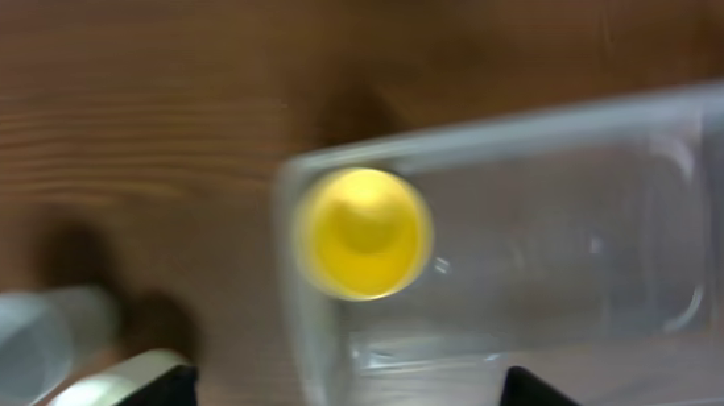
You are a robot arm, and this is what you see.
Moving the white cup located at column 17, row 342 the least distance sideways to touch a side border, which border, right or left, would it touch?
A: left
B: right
A: left

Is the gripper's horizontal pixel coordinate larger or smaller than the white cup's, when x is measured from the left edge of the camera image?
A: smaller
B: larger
B: larger

